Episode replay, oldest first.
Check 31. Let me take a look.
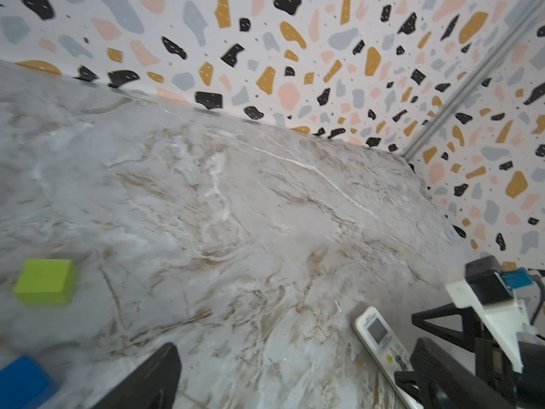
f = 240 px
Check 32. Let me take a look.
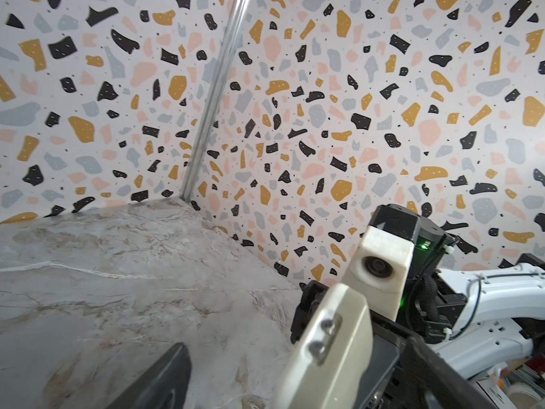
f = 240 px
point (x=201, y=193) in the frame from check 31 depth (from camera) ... 0.381 m
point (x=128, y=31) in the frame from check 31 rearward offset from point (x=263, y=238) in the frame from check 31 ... 0.060 m
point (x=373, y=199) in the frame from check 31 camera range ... 0.548 m
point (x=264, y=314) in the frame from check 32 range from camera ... 0.578 m
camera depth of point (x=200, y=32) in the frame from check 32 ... 0.686 m
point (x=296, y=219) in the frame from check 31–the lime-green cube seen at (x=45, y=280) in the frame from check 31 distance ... 0.310 m
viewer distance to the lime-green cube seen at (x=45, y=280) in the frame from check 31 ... 0.224 m
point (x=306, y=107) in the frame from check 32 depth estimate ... 0.722 m
